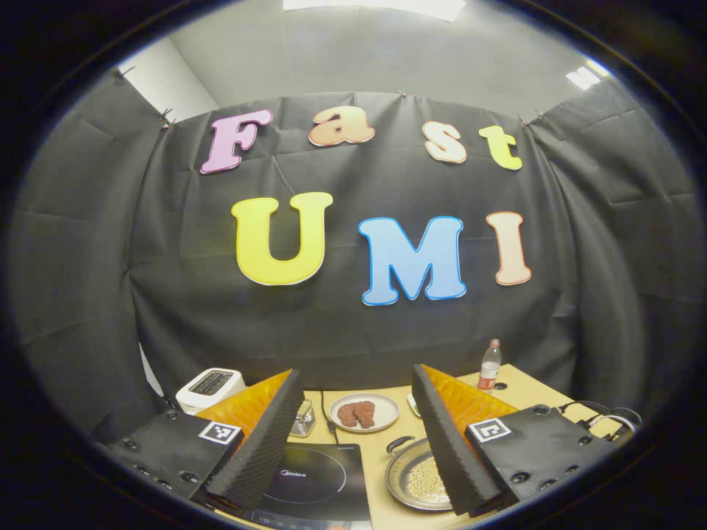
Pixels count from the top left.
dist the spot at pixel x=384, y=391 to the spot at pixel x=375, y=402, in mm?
94 millimetres.
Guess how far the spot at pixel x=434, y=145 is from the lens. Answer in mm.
891 millimetres.
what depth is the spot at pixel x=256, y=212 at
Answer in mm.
791 millimetres.
